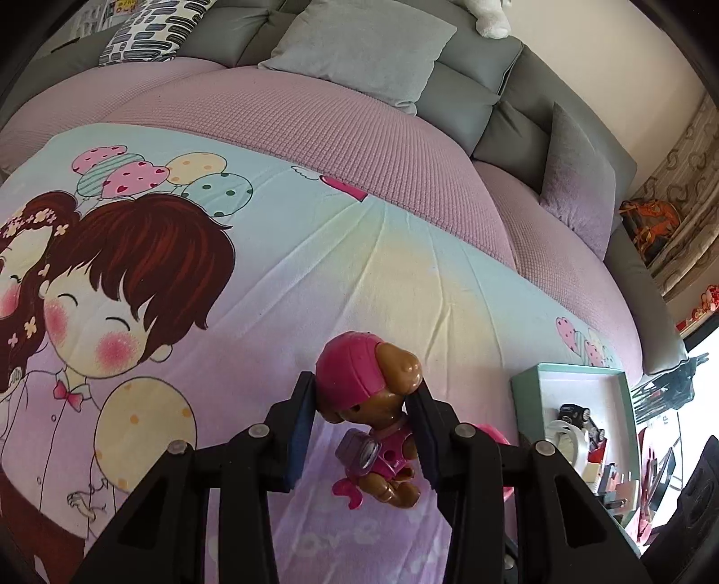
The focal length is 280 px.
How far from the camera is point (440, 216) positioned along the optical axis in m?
0.33

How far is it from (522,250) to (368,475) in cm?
47.6

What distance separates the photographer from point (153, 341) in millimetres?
117

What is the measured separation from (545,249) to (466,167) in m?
0.24

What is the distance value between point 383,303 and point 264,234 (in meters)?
0.10

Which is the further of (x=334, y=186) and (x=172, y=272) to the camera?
(x=334, y=186)

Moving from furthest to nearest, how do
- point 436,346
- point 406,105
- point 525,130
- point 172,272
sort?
point 525,130, point 406,105, point 436,346, point 172,272

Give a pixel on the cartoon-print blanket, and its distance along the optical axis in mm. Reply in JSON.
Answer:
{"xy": [270, 292], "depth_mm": 160}

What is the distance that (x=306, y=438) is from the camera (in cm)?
9.0

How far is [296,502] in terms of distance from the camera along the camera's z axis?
11.0 cm

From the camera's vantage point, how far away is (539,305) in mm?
293

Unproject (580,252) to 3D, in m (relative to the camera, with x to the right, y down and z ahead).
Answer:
(0.597, -0.154, 0.551)

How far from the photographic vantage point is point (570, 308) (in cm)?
39.4

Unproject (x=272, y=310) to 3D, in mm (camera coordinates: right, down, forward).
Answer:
(-49, 0, 155)

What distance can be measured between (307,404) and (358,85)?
667 millimetres

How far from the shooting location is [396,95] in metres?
0.50

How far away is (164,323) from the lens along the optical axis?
124 millimetres

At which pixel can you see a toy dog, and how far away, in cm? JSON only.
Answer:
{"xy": [369, 404], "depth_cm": 9.7}

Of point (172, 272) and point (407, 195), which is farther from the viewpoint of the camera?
point (407, 195)
